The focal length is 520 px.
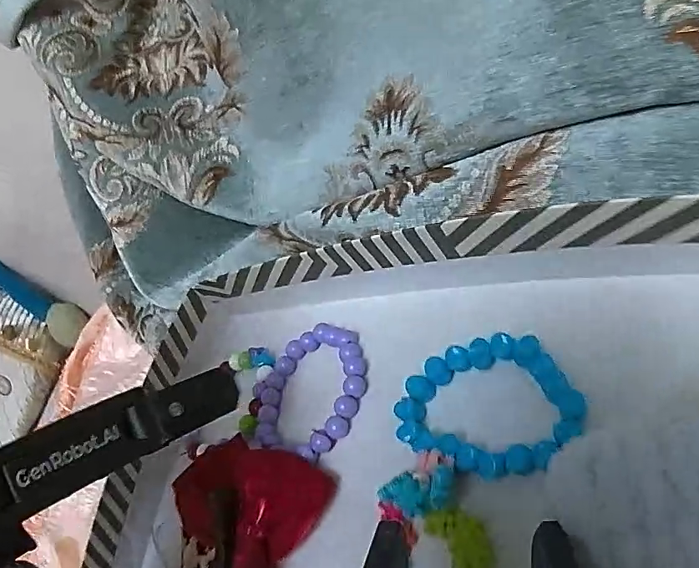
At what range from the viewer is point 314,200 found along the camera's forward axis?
0.297 m

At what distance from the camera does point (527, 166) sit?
0.200 m

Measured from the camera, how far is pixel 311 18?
23.4cm

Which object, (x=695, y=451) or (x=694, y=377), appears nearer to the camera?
(x=695, y=451)

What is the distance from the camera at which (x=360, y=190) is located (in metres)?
0.270

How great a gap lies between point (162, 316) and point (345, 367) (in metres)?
0.209

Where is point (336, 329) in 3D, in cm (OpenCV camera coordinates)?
(-0.6, 2.1, 23.7)

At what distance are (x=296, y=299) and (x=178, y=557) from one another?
0.147 m

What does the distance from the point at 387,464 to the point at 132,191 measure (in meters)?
0.273

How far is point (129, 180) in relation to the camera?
340mm

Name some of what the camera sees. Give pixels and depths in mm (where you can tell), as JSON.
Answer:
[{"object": "teal patterned cloth", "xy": [539, 23], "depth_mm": 178}, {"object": "braided bracelet", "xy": [456, 550]}, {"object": "purple bracelet", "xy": [313, 390]}, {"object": "blue bracelet", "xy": [489, 408]}]

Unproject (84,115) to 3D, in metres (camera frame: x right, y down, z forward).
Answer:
(-0.175, -0.117, 0.294)

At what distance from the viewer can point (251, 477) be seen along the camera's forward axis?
191mm

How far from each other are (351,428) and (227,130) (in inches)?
8.12

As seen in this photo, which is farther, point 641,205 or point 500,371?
point 500,371

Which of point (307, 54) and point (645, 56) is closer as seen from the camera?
point (645, 56)

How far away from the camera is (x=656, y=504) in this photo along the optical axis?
8.5 cm

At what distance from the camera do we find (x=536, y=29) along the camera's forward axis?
7.09 inches
